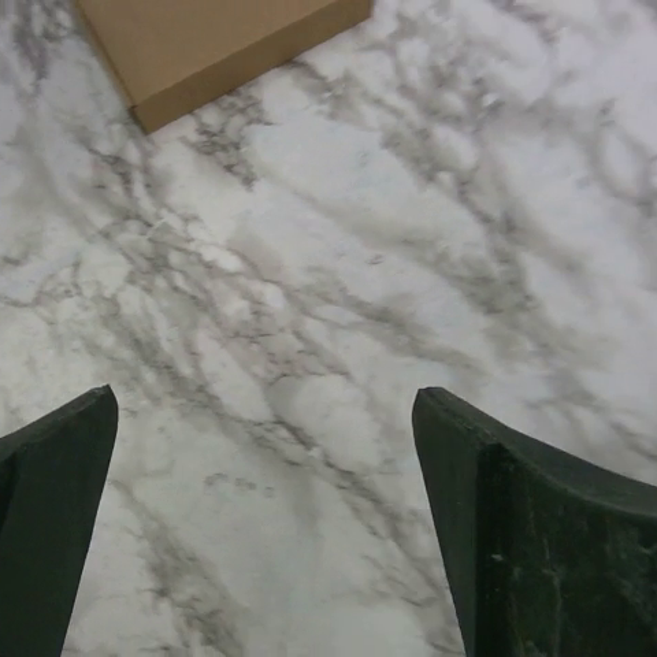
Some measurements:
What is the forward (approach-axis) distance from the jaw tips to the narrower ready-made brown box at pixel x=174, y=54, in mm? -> 321 millimeters.
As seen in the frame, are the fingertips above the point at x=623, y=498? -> Yes.
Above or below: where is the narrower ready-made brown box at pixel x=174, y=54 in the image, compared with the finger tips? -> Above.
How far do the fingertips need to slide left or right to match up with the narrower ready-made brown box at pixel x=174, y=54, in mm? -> Left by 71 millimeters.
